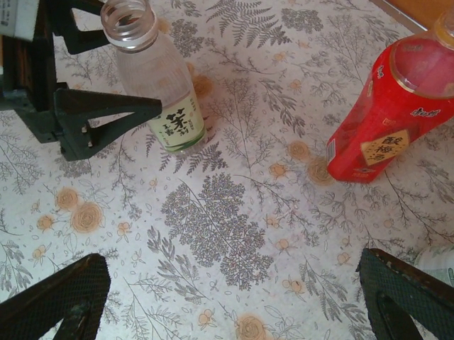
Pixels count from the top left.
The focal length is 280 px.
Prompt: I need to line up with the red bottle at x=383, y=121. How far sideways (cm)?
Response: 11.9 cm right

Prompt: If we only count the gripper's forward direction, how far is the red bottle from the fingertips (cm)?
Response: 13.9 cm

